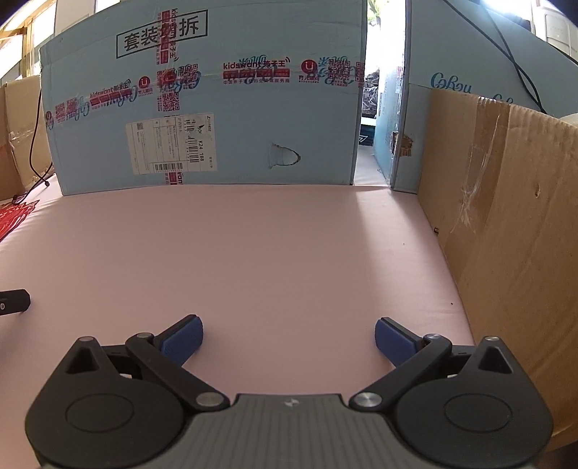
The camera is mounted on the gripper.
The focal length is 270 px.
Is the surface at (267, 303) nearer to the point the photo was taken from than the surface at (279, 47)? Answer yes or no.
Yes

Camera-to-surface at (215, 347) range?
145mm

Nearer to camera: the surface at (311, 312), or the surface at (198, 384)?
The surface at (198, 384)

